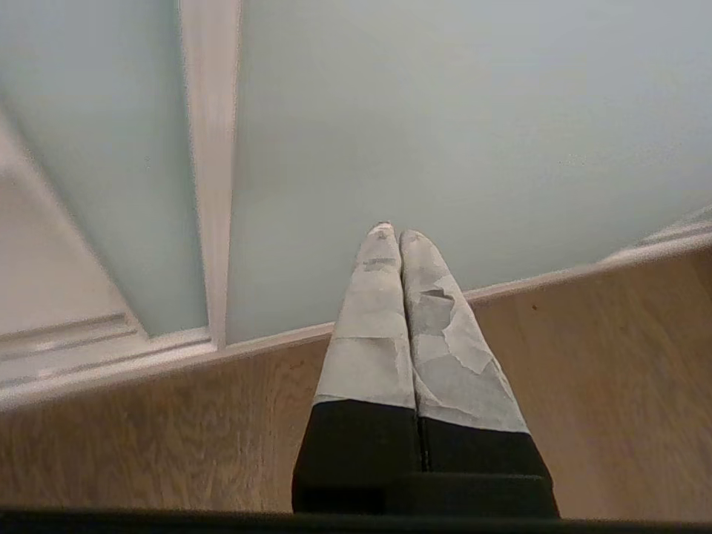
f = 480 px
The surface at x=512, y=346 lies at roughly 107.7cm from the camera.
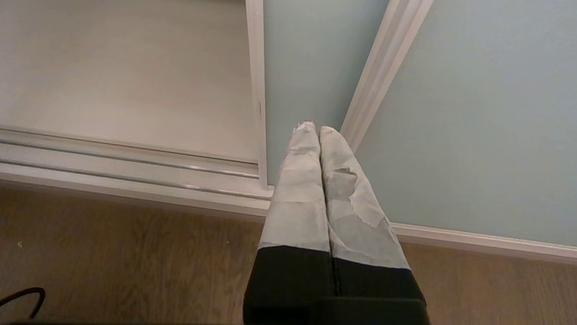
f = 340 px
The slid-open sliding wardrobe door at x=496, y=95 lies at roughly 29.8cm from the camera.
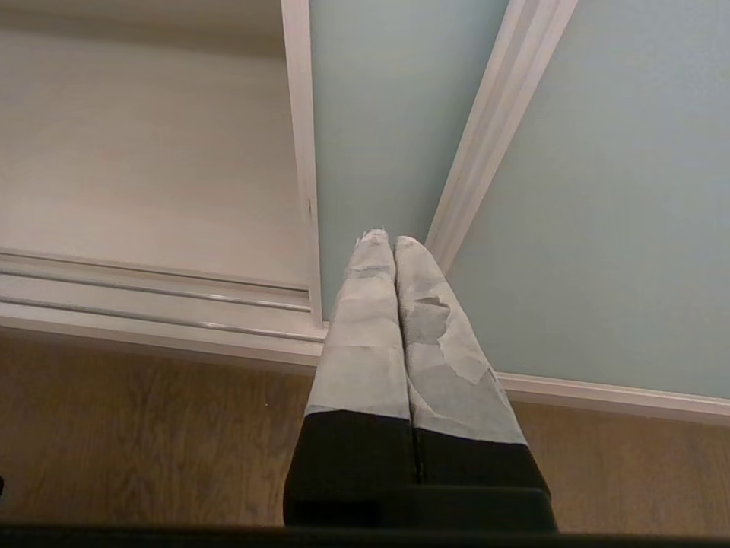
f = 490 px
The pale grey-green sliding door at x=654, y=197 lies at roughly 32.4cm from the camera.
